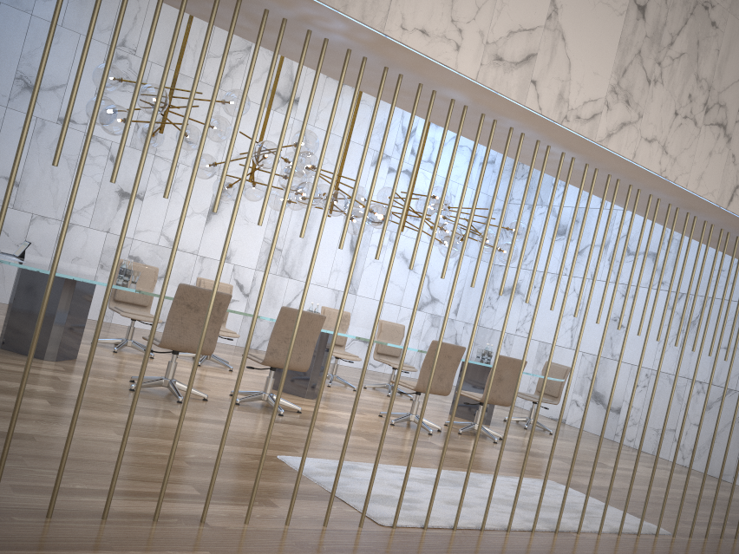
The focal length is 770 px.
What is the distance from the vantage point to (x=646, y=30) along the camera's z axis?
4747 millimetres

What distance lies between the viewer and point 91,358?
11.0 ft

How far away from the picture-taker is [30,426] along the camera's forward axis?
15.4 feet

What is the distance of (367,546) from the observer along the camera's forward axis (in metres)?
4.00

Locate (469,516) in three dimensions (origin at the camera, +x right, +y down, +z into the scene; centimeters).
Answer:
(66, 157, 504)

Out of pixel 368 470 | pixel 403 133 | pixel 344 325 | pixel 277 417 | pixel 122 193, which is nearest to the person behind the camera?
pixel 368 470

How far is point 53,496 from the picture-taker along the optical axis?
3.34 m

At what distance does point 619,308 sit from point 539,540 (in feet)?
27.1

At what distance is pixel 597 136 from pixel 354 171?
8.69m

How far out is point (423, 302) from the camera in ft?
46.8

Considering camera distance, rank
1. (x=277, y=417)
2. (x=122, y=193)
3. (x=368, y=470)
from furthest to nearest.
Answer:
1. (x=122, y=193)
2. (x=277, y=417)
3. (x=368, y=470)

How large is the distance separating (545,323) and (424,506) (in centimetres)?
923

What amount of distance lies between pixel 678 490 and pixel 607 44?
594cm

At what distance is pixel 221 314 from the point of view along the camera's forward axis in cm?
677

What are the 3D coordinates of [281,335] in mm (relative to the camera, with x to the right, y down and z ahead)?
(-814, 538, 7141)

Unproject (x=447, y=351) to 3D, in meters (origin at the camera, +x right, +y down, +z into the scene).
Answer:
(0.84, 0.80, 8.24)

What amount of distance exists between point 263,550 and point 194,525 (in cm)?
36

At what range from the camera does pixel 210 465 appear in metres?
4.83

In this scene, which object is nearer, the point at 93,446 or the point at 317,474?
the point at 93,446

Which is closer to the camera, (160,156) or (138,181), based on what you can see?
(138,181)

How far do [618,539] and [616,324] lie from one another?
294 inches

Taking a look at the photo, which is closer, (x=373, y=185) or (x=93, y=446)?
(x=373, y=185)

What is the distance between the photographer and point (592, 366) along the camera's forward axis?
12.7 meters
